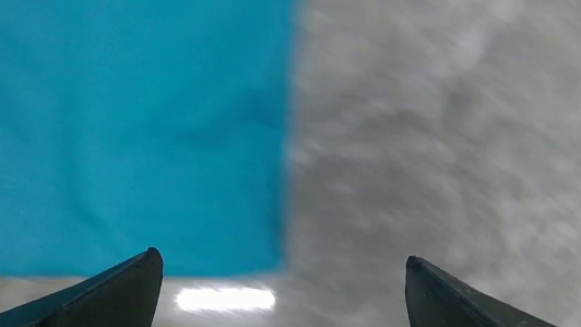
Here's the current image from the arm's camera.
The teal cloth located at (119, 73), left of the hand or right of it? left
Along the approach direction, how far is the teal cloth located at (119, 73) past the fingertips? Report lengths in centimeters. 15.6cm
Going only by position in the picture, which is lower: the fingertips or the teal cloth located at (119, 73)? the fingertips
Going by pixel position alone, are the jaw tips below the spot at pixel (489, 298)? no
